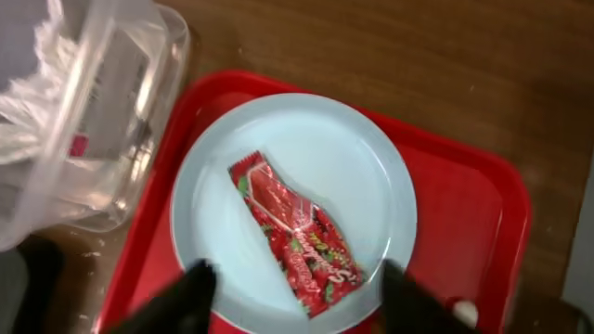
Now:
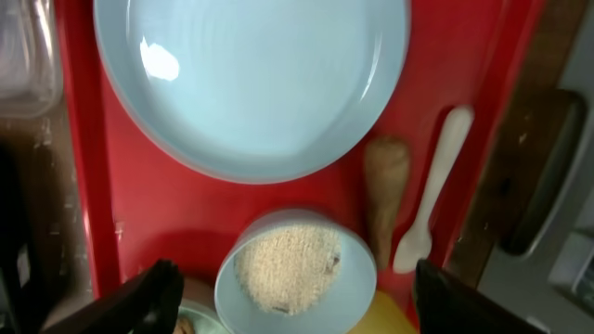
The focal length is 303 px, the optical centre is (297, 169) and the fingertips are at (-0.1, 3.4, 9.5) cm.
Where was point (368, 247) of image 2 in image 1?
out of view
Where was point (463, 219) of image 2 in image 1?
out of view
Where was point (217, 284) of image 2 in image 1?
out of view
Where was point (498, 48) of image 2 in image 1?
[499, 253]
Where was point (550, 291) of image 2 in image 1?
out of view
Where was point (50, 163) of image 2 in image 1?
[89, 272]
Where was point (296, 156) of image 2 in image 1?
[306, 317]
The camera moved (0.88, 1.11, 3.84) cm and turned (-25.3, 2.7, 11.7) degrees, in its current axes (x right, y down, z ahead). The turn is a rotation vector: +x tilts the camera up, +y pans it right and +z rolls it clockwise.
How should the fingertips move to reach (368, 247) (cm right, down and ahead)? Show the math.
Match in image 1: out of view, so can't triangulate
Estimated depth ≈ 26.1 cm
Right of the camera = (x − centre x) × depth ÷ focal length = (368 − 297) × 26.1 ÷ 303 = 6.1 cm
Down from the camera = (y − centre y) × depth ÷ focal length = (247 − 169) × 26.1 ÷ 303 = 6.7 cm
Offset = (right, down, depth) − fingertips = (6.1, 6.7, 26.1) − (-0.1, 3.4, 9.5) = (6.2, 3.3, 16.6) cm
Would the fingertips close on that exact spot? no
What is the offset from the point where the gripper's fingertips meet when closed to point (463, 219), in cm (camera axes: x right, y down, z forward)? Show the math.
Match in image 1: out of view, so can't triangulate
Estimated depth ≈ 25.7 cm
Right of the camera ≈ 14.3 cm
Down from the camera ≈ 4.3 cm
Offset = (right, down, depth) − fingertips = (14.3, 4.3, 25.7) − (-0.1, 3.4, 9.5) = (14.4, 0.9, 16.2) cm
Would the fingertips close on that exact spot? no
